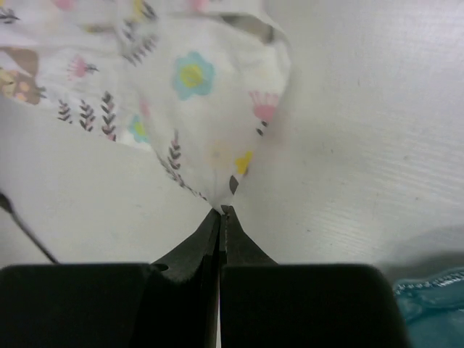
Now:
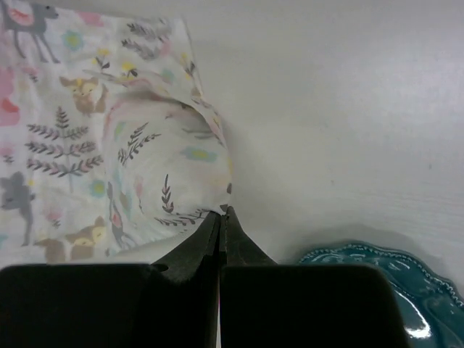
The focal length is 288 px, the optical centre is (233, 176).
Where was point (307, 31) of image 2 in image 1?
out of view
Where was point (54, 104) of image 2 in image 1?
out of view
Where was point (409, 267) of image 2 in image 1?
out of view
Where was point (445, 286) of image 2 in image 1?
out of view
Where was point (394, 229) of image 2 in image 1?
out of view
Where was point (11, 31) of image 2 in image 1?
out of view
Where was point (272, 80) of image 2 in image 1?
out of view
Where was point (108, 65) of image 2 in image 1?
out of view
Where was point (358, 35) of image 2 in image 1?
out of view
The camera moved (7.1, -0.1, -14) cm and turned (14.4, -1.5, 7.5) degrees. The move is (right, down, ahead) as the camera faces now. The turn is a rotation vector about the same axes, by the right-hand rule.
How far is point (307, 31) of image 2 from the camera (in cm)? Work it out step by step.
In image 1: out of view, so can't triangulate
Estimated depth: about 29.9 cm
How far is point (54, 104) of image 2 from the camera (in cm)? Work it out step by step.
In image 1: out of view, so can't triangulate
Estimated depth: about 38.0 cm
